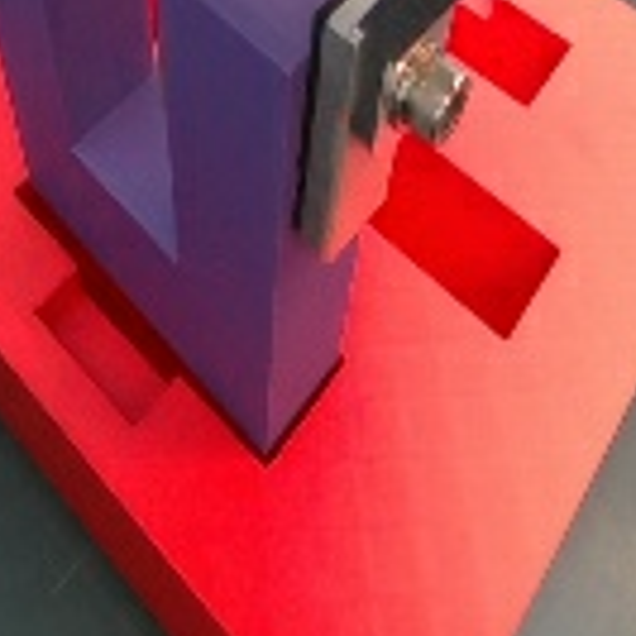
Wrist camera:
> In this picture, how far from the camera is point (337, 303)? Tell me briefly.
About 183 millimetres from the camera.
> In this picture, how far from the camera is point (619, 370)? Tell me briefly.
About 217 millimetres from the camera.
> In this picture, how far from the camera is point (557, 485)? Tell me briefly.
About 200 millimetres from the camera.
> In this picture, how far from the camera is point (561, 557)? Tell me briefly.
About 249 millimetres from the camera.
> In this picture, how far from the camera is point (83, 74)? Tell me briefly.
About 183 millimetres from the camera.
> In this picture, how far from the camera is point (16, 585)? Tell me briefly.
About 221 millimetres from the camera.
> Estimate the camera's range to point (179, 208). Answer in a sentence.
I'd estimate 162 millimetres.
